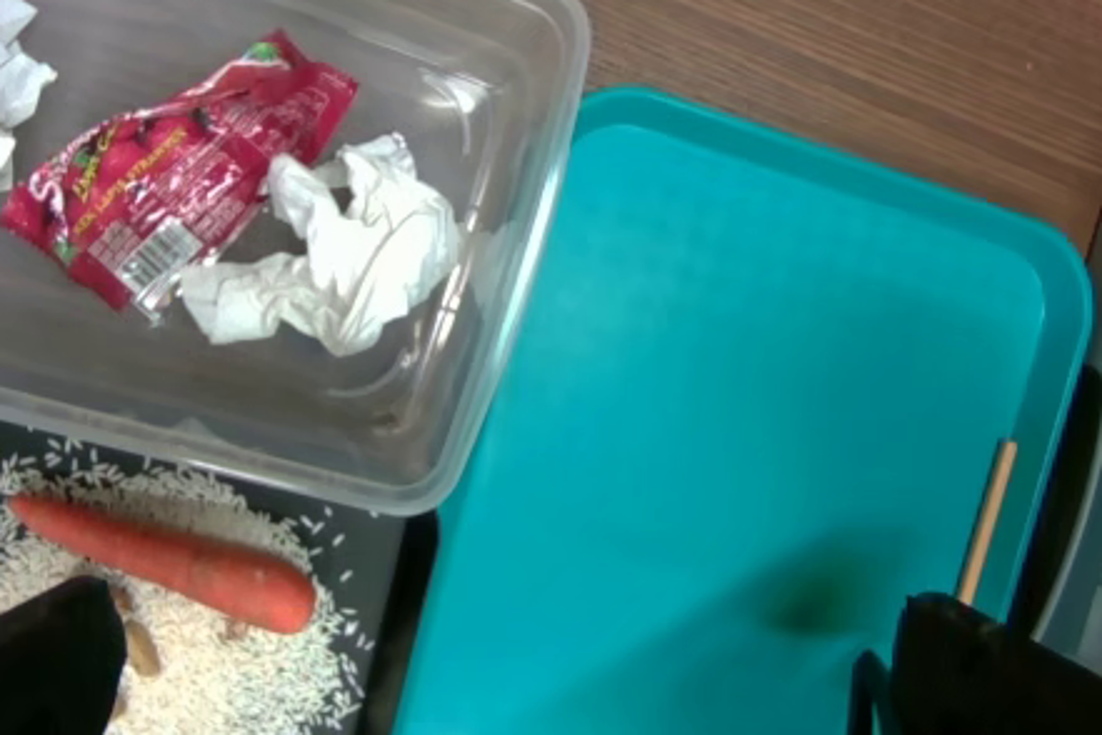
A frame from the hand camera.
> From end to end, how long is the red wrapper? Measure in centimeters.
approx. 12.4 cm
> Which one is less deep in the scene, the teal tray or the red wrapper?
the red wrapper
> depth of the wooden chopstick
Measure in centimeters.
approx. 41.9 cm
